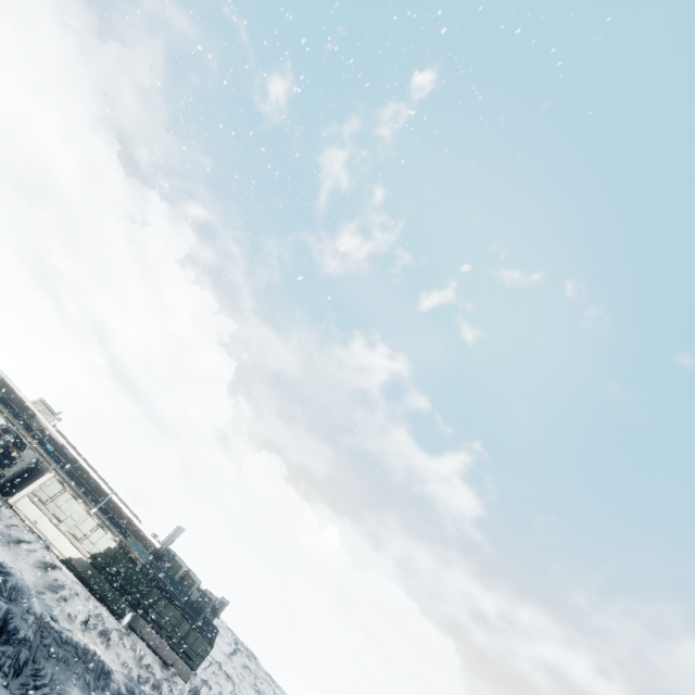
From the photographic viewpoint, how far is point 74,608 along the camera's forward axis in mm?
20062

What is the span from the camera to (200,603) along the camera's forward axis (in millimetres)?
29953

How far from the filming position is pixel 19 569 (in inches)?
755

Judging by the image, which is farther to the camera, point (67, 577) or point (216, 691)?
point (216, 691)

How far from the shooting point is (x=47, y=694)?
1084 centimetres

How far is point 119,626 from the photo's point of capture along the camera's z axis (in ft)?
80.1

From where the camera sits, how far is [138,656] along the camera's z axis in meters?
22.4

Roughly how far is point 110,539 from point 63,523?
327 centimetres

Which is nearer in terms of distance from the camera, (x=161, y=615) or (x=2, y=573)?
(x=2, y=573)

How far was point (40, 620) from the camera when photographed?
1252 centimetres

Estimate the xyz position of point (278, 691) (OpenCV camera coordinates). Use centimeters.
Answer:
(-995, 4961, 5016)

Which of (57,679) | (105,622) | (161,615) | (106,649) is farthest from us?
(161,615)

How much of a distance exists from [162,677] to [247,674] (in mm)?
25064

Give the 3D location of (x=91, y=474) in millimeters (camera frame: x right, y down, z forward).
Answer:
(-21239, 10507, 28859)

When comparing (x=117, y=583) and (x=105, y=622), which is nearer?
(x=105, y=622)

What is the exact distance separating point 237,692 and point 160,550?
1882 cm

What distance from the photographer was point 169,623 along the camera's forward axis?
26.4 meters

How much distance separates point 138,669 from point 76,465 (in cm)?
1512

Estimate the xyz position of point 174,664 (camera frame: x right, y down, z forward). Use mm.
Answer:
(-12850, 23485, 25781)

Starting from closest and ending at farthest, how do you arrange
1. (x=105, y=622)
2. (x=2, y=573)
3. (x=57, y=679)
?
(x=57, y=679) → (x=2, y=573) → (x=105, y=622)

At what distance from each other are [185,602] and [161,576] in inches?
130

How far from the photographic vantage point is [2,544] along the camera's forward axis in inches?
771

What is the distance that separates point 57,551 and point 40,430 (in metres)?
9.10
